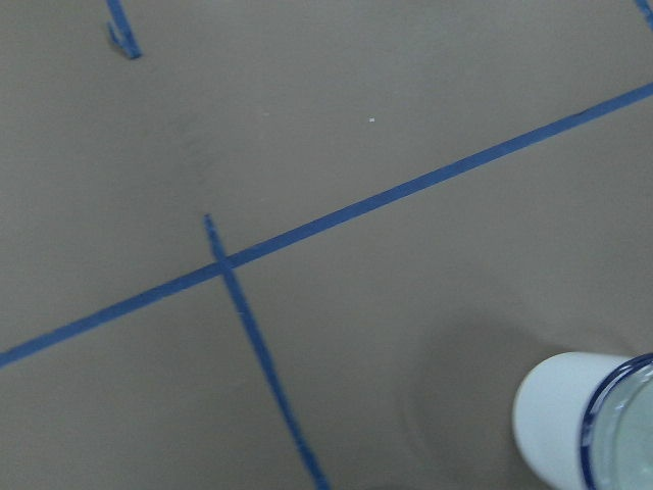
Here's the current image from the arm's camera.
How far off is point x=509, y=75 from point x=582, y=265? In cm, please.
16.0 centimetres
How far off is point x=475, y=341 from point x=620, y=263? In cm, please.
12.7 centimetres
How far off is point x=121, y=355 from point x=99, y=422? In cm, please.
4.8 centimetres
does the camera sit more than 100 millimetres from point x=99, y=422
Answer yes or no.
yes
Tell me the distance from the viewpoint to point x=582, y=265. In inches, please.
14.1 inches
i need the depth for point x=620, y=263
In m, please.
0.359 metres
